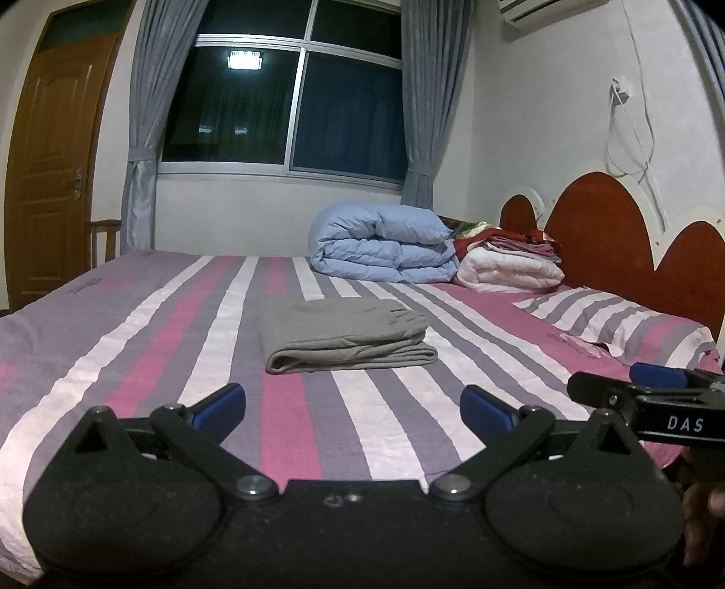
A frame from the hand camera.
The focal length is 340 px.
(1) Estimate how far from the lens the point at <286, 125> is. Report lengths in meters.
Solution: approx. 1.76m
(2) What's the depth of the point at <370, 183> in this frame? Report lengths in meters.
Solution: approx. 1.98m
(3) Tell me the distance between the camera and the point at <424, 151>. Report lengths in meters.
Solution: approx. 1.87m
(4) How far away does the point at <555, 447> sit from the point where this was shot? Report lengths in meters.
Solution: approx. 0.08m
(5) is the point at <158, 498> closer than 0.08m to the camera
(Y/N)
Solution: Y
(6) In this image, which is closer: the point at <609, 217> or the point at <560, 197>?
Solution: the point at <609, 217>
